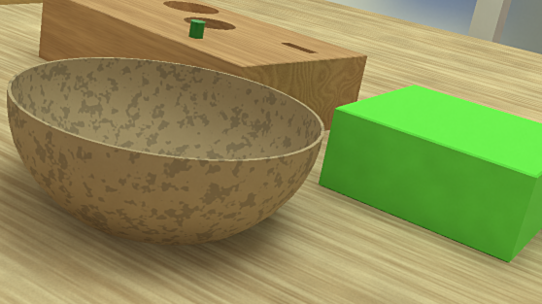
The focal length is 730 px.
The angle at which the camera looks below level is 19 deg.
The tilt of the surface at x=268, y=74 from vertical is 0 deg.
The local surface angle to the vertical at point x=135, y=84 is 12 deg.
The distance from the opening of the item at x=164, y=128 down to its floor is 4.2 centimetres.
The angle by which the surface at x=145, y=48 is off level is 90 deg.
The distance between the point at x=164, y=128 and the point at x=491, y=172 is 15.1 centimetres.
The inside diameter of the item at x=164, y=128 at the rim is 12.5 centimetres.
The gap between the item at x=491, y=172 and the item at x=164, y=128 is 2.4 centimetres.
